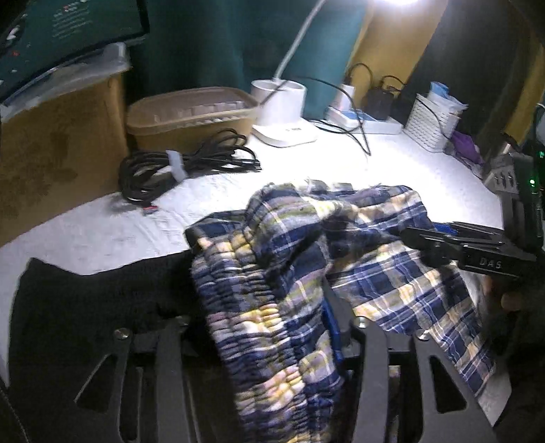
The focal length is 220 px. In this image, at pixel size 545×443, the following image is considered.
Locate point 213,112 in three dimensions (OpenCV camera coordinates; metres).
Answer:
(-0.065, -0.122, 0.210)

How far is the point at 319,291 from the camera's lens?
9.0 cm

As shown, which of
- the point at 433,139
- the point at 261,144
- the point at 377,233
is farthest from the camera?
the point at 433,139

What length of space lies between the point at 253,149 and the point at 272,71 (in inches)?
5.21

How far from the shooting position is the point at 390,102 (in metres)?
0.345

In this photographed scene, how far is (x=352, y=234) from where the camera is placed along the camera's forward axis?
134mm

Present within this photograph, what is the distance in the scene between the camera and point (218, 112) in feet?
0.688

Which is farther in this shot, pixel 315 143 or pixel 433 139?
pixel 433 139

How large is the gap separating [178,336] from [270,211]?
0.067 m

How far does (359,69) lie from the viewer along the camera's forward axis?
0.311 m

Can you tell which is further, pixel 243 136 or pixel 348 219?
pixel 243 136

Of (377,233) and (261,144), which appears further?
(261,144)

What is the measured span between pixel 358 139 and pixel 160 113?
1.045 ft

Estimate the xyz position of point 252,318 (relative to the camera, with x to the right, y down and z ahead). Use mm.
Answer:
(-8, 37, 75)

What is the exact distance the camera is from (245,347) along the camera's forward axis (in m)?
0.068

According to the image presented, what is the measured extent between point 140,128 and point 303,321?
8.72 inches

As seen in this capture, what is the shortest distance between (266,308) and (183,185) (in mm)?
168

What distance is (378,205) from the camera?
6.44 inches

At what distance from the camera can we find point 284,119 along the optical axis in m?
0.295

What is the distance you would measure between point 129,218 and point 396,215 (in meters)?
0.243

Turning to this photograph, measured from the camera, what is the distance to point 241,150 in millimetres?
255

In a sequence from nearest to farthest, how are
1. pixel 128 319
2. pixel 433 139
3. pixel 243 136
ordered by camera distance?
pixel 128 319, pixel 243 136, pixel 433 139

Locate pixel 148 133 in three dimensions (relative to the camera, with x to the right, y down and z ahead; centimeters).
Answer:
(-12.5, -9.0, 17.6)
